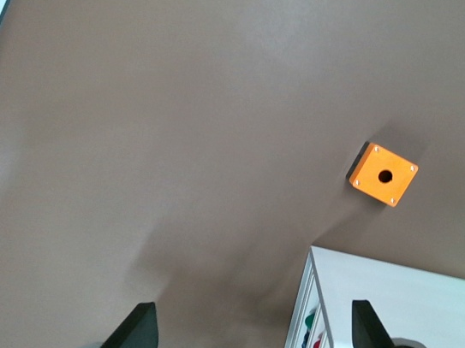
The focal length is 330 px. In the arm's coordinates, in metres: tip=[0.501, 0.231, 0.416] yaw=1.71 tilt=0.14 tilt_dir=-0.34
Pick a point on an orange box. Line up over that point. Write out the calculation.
Orange box: pixel (383, 174)
Going straight down, the gripper lands at: (282, 164)
Gap right in the image ≈ 0.156 m
Gap up in the image ≈ -0.008 m
Image right, in the arm's axes = (cos(yaw), sin(yaw)) = (cos(1.71), sin(1.71)) = (-0.139, 0.990)
Image up, in the arm's axes = (-sin(yaw), cos(yaw)) = (-0.990, -0.139)
Move = gap right · image right + gap up · image up = 0.156 · (-0.139, 0.990) + (-0.008) · (-0.990, -0.139) = (-0.014, 0.156) m
Target = tip + move = (0.501, 0.231) + (-0.014, 0.156) = (0.487, 0.387) m
Distance to move = √((-0.014)² + 0.156²) = 0.157 m
Lined up already (within 0.02 m)? 0.157 ≥ 0.02, so no
